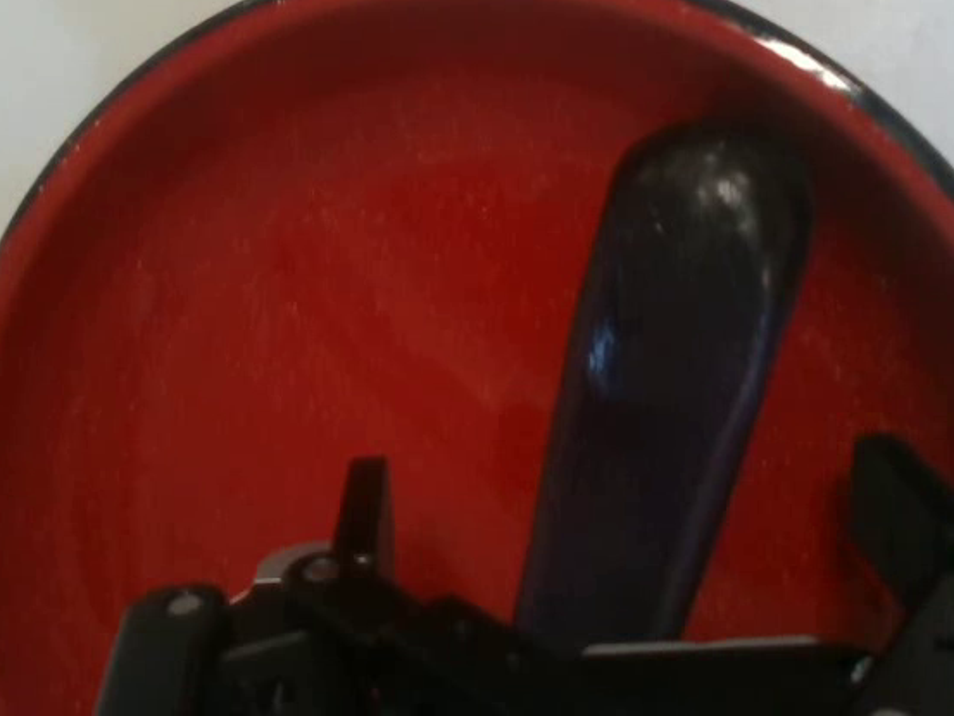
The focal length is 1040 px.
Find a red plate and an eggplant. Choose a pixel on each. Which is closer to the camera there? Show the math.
Red plate: at (214, 321), depth ~ 25.6 cm
Eggplant: at (684, 354), depth ~ 19.2 cm
Compare the depths: 19.2 < 25.6
Answer: eggplant
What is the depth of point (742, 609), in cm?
22.3
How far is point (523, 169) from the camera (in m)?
0.23
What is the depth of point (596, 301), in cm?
19.8
